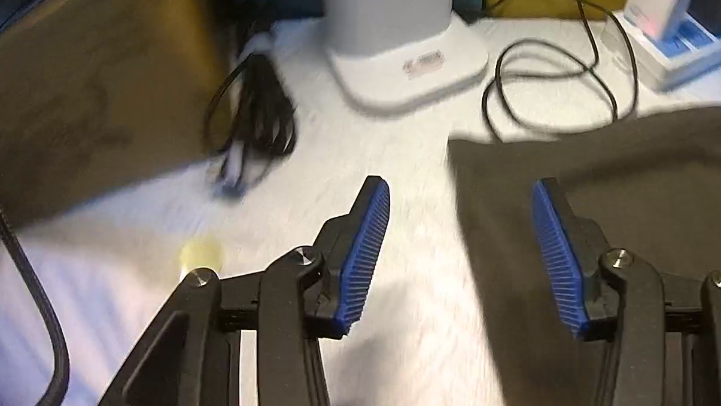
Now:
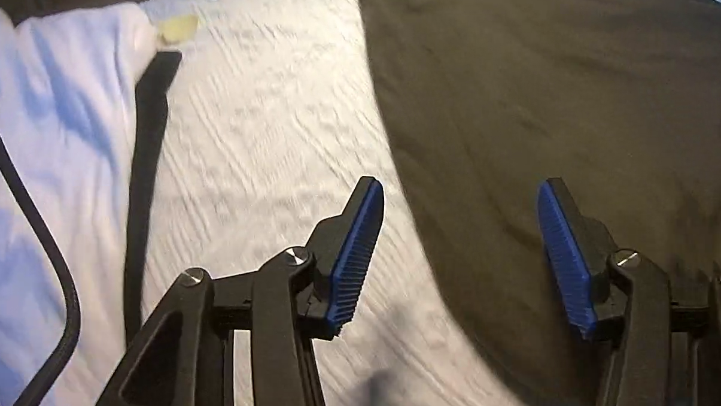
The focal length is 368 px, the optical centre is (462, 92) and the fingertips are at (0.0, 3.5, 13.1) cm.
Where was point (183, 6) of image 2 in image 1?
[196, 212]
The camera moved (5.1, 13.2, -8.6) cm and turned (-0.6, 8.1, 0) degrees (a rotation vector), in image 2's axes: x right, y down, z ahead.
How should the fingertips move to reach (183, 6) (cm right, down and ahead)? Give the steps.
Match in image 1: (196, 212)
Lens distortion: too large to triangulate
Estimated depth: about 22.3 cm
Right of the camera: about -22.1 cm
Down from the camera: about -6.8 cm
Offset = (right, down, depth) - fingertips = (-22.1, -6.8, 22.3) - (0.0, 3.5, 13.1) = (-22.1, -10.3, 9.2) cm
Between the fingers? no
